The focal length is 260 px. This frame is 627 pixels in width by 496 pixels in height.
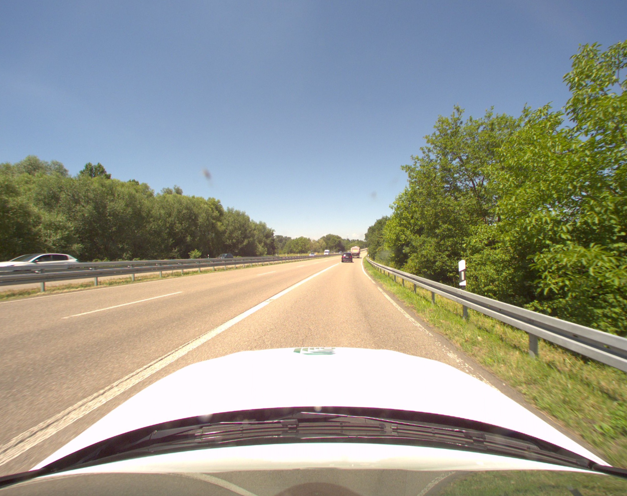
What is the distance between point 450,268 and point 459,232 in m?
1.53

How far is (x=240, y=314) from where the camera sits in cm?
618

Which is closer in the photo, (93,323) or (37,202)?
(93,323)

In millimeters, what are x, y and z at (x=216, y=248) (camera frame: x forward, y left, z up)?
(61788, 23478, -182)

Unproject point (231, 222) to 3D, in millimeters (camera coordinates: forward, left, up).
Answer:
(61473, 19823, 6021)

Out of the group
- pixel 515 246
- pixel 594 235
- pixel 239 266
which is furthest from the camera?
pixel 239 266

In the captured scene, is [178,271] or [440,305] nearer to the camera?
[440,305]

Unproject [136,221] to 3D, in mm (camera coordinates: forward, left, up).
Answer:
(34518, 23905, 3521)

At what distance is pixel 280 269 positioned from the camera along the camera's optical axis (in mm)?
22632

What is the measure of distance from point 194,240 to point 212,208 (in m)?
13.1

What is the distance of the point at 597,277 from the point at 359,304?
4772 millimetres

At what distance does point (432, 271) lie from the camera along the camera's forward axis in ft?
41.4

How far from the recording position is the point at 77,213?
1143 inches

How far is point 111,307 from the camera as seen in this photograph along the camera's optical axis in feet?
22.4

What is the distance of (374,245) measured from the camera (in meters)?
64.6

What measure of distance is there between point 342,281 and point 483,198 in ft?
23.7

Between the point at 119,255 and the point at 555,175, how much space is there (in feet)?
133

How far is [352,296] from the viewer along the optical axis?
883 centimetres

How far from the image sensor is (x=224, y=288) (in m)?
10.5

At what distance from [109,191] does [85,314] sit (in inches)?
1414

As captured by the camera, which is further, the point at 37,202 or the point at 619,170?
the point at 37,202

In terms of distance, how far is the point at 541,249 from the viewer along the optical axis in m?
4.84

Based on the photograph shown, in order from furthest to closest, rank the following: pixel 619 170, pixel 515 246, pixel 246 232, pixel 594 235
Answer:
pixel 246 232 > pixel 515 246 > pixel 594 235 > pixel 619 170
